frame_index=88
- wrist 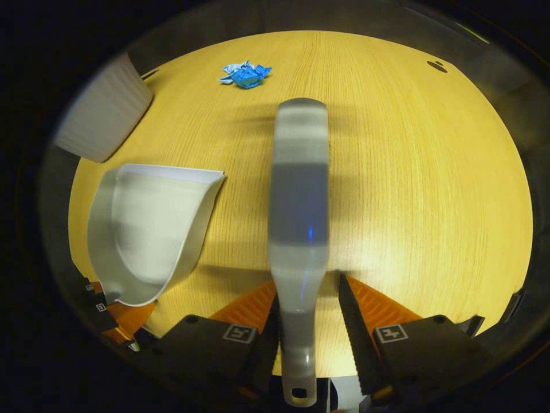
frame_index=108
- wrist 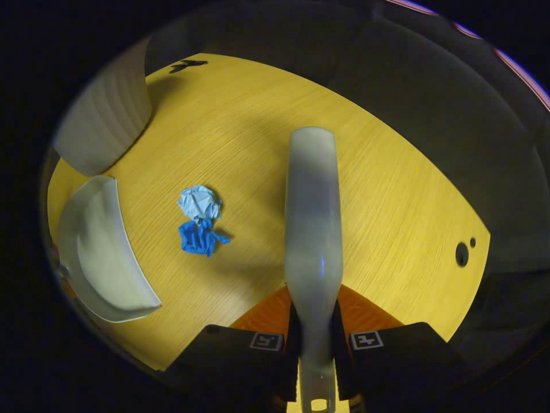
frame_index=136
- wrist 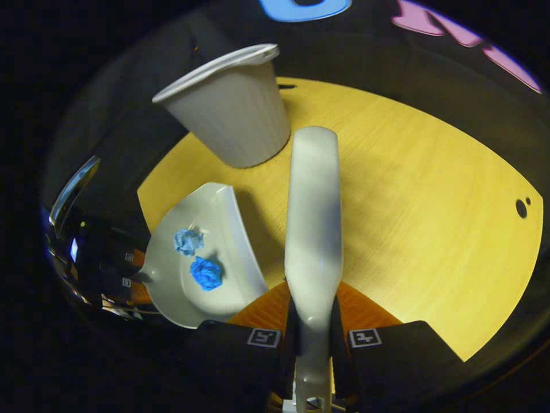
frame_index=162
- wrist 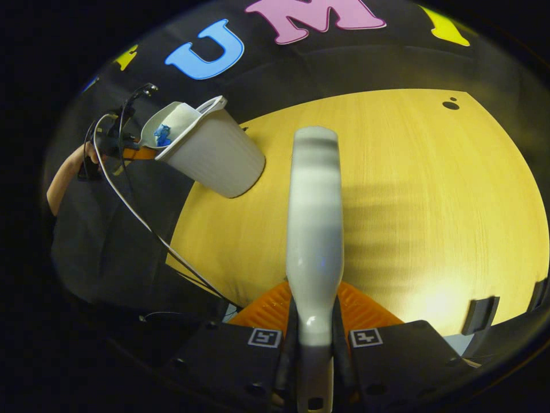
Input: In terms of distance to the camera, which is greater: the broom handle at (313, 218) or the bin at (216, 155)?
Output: That's the bin.
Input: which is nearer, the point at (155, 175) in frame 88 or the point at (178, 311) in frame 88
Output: The closer one is the point at (178, 311) in frame 88.
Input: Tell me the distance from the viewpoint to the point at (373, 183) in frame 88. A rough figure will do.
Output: About 146 mm from the camera.
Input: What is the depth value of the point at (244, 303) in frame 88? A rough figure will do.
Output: About 101 mm from the camera.
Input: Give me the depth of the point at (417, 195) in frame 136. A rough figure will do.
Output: It's 188 mm away.
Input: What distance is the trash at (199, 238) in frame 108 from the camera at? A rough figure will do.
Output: It's roughly 171 mm from the lens.
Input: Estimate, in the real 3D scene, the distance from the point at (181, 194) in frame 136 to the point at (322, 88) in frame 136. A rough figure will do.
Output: 401 mm or so.
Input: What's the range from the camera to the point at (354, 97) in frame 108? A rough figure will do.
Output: Depth: 265 mm.
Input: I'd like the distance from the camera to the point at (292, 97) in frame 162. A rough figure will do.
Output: 433 mm.
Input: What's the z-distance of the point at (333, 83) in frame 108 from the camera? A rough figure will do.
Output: Roughly 265 mm from the viewpoint.
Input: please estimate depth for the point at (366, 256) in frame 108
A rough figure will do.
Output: 184 mm or so.
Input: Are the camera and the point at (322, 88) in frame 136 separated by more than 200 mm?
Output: yes
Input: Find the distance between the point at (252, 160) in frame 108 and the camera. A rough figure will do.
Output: Looks like 214 mm.
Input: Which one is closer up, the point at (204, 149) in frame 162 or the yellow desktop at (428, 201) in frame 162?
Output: The yellow desktop at (428, 201) in frame 162 is nearer the lens.
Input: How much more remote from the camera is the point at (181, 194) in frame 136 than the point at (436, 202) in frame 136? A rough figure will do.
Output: Something like 159 mm.
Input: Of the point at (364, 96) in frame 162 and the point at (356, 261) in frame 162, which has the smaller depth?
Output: the point at (356, 261) in frame 162
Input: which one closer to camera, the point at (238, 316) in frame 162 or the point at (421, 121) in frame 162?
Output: Should be the point at (238, 316) in frame 162.
